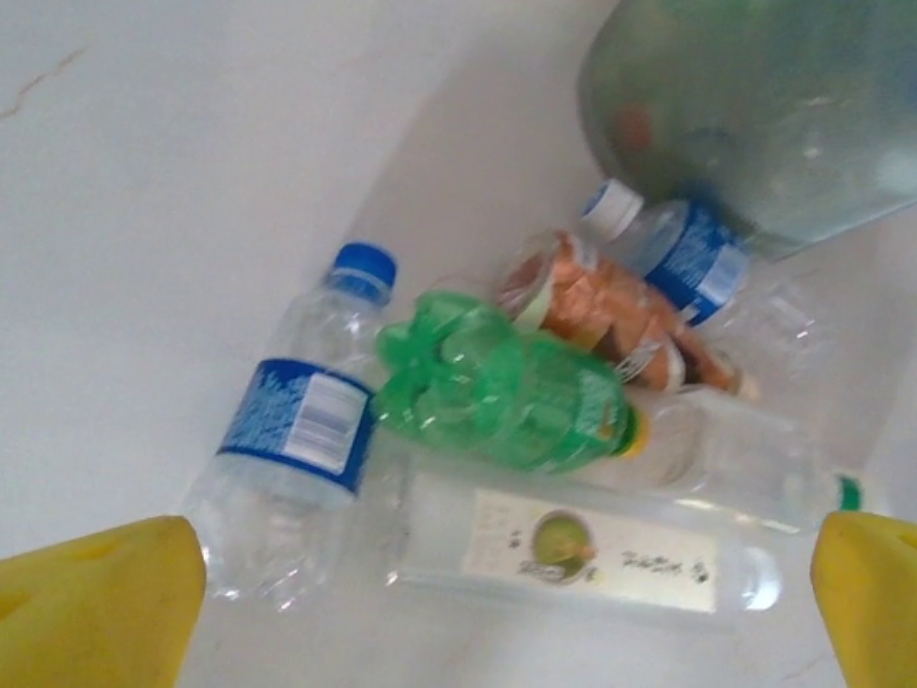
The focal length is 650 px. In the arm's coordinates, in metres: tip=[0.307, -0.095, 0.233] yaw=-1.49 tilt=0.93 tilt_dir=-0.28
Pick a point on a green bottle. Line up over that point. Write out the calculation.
Green bottle: at (482, 389)
Going straight down, the gripper lands at: (305, 571)
Offset right in the picture ≈ 0.051 m
Offset up in the picture ≈ 0.063 m
Picture right, in the arm's axes = (cos(yaw), sin(yaw)) = (cos(-1.49), sin(-1.49)) = (0.081, -0.997)
Picture up, in the arm's axes = (-sin(yaw), cos(yaw)) = (0.997, 0.081)
Move = offset right × picture right + offset up × picture up = 0.051 × (0.081, -0.997) + 0.063 × (0.997, 0.081) = (0.067, -0.046) m
Goal = tip + move = (0.307, -0.095) + (0.067, -0.046) = (0.374, -0.141) m
Length of the move = √(0.067² + (-0.046)²) = 0.081 m
Lined up before the move (within 0.02 m)? 0.081 ≥ 0.02, so no
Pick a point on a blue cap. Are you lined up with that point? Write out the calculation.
Blue cap: at (356, 258)
Going straight down, the gripper lands at: (305, 571)
Offset right in the picture ≈ 0.011 m
Offset up in the picture ≈ 0.135 m
Picture right, in the arm's axes = (cos(yaw), sin(yaw)) = (cos(-1.49), sin(-1.49)) = (0.081, -0.997)
Picture up, in the arm's axes = (-sin(yaw), cos(yaw)) = (0.997, 0.081)
Move = offset right × picture right + offset up × picture up = 0.011 × (0.081, -0.997) + 0.135 × (0.997, 0.081) = (0.135, 0.000) m
Goal = tip + move = (0.307, -0.095) + (0.135, 0.000) = (0.442, -0.095) m
Length of the move = √(0.135² + 0.000²) = 0.135 m
Lined up (within 0.02 m)? 0.135 ≥ 0.02, so no
